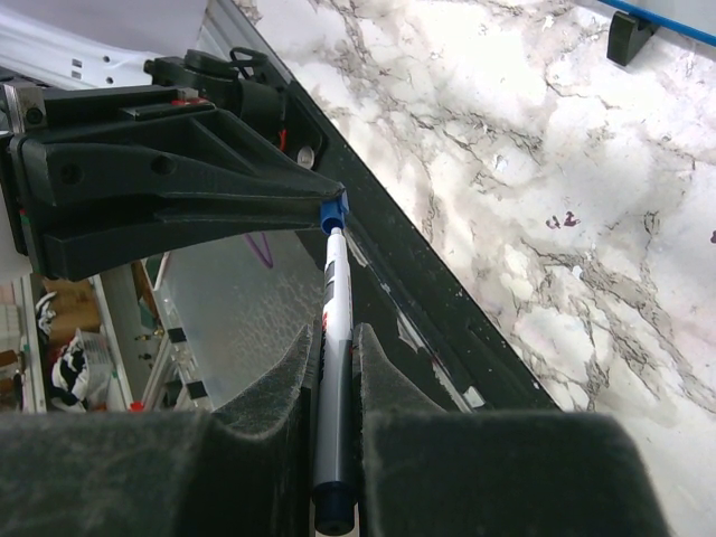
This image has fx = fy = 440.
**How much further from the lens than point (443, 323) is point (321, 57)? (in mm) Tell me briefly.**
101 mm.

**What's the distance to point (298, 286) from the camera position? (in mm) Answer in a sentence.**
That's 517 mm.

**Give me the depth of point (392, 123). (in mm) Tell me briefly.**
About 396 mm from the camera.

